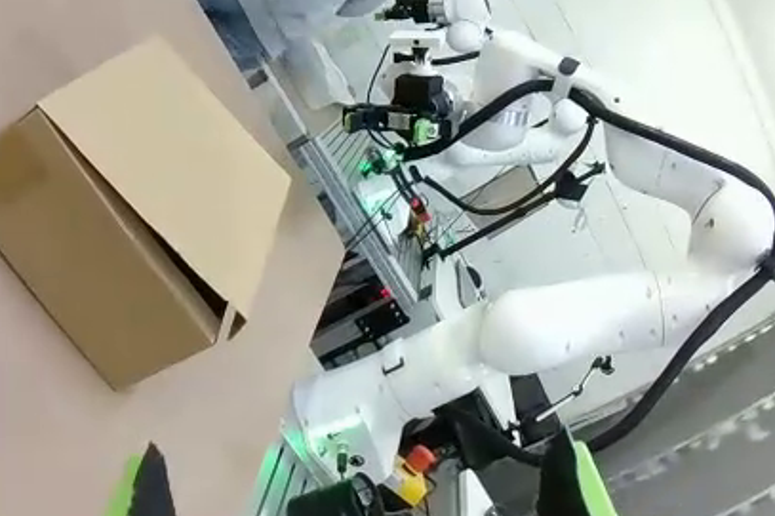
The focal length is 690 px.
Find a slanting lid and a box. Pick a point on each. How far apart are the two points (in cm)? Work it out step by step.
Slanting lid: pixel (143, 120), depth ≈ 46.4 cm
Box: pixel (130, 200), depth ≈ 39.4 cm
Gap in the image plane ≈ 6.2 cm
Depth gap = 46.4 − 39.4 = 7.0 cm
Distance = √(gap in the image plane² + depth gap²) = √(6.2² + 7.0²) = 9.4 cm
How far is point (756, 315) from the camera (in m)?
3.487
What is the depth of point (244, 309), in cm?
43.6
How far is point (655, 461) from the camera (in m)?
3.231
